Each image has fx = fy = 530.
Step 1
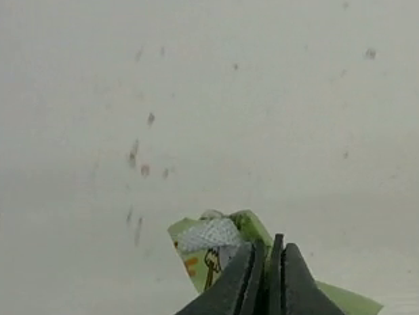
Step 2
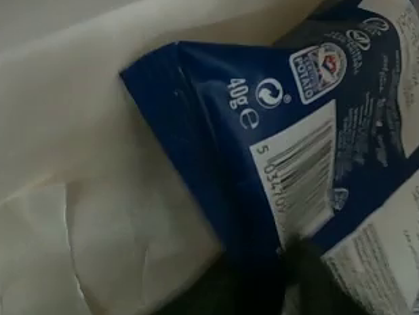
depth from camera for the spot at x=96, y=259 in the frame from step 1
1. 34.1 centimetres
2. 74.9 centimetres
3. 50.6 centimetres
1
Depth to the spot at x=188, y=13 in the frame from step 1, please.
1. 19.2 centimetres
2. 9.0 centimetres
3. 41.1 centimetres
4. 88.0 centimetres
3
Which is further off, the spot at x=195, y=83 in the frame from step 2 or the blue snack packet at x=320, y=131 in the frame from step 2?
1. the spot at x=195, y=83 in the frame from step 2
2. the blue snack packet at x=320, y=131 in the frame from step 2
2
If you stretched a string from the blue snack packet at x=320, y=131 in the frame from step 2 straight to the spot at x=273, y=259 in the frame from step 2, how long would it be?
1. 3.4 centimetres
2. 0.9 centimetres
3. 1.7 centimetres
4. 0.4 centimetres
1
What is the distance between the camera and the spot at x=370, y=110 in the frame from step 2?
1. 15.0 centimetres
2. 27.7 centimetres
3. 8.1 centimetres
1
